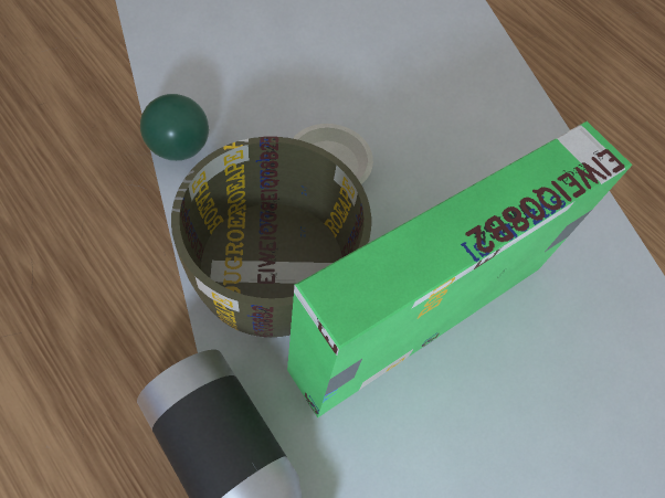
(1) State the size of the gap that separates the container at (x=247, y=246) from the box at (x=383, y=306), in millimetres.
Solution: 8
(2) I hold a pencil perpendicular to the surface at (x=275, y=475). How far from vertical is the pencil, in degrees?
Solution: 35
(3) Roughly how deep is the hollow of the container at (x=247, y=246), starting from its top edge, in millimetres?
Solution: 53
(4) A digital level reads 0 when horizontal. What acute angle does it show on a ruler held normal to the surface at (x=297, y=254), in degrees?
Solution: 90
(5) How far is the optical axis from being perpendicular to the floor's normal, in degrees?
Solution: 61
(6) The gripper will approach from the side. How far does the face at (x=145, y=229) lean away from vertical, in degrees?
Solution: 90
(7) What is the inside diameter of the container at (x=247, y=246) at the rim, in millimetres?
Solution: 90
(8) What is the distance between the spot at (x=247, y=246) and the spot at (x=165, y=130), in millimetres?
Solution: 81
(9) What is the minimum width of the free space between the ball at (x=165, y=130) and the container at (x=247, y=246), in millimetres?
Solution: 36
